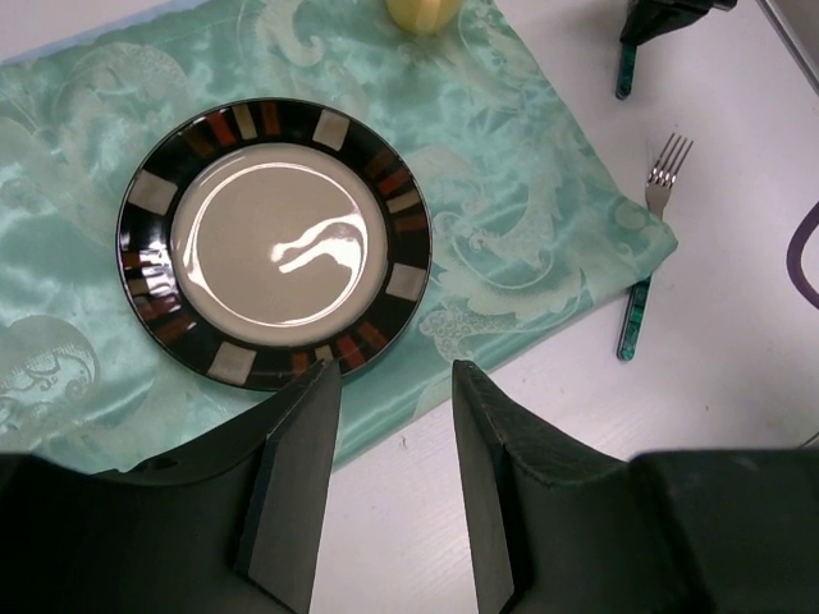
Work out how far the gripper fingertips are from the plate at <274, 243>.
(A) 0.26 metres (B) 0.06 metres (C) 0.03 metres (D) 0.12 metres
A
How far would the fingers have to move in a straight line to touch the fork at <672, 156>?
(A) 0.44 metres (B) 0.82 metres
A
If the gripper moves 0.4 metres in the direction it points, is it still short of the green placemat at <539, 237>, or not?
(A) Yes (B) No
B
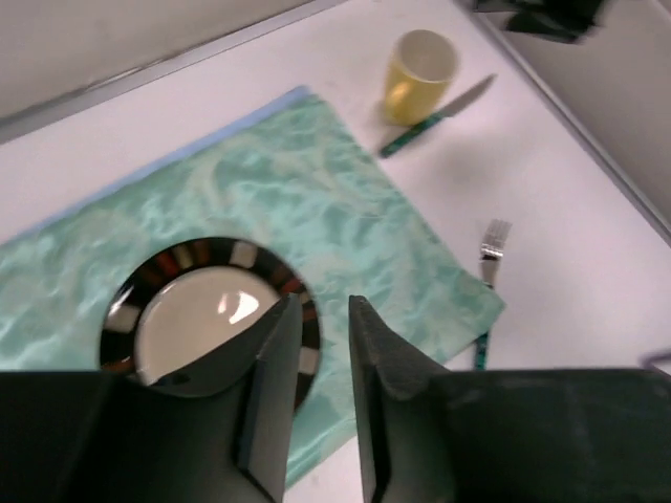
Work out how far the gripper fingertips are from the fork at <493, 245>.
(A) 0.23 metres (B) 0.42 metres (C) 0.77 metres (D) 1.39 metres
B
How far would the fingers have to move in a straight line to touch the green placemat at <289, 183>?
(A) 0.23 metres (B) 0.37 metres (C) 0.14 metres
B
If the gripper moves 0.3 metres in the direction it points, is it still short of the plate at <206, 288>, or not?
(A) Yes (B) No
B
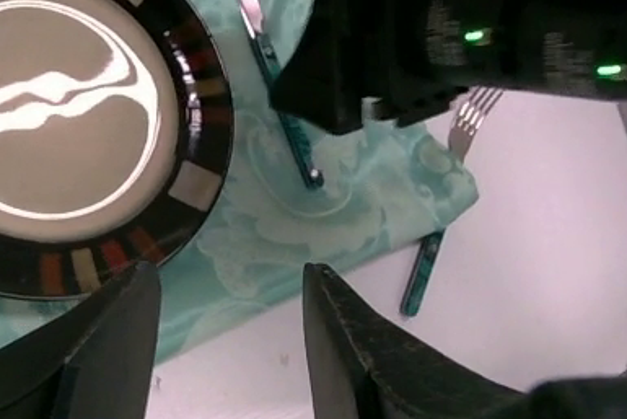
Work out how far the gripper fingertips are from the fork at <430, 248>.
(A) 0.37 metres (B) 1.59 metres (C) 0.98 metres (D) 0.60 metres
A
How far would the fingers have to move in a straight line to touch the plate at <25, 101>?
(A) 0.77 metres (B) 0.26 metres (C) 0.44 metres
B
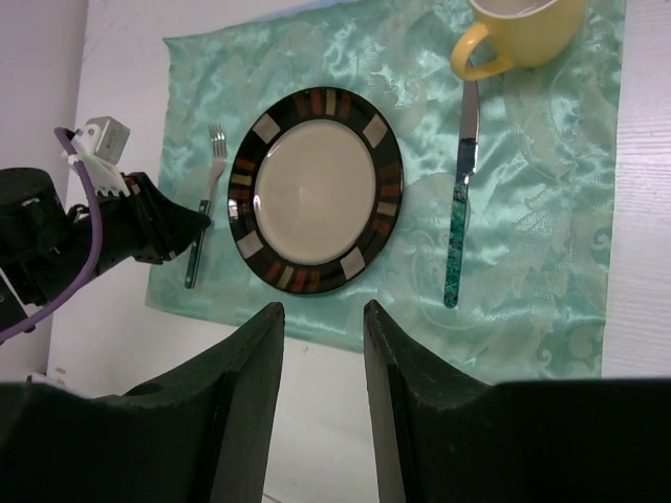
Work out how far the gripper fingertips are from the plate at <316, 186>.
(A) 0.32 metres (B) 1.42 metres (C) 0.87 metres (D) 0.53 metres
A
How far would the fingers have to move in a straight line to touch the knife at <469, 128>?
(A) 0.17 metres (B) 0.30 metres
B
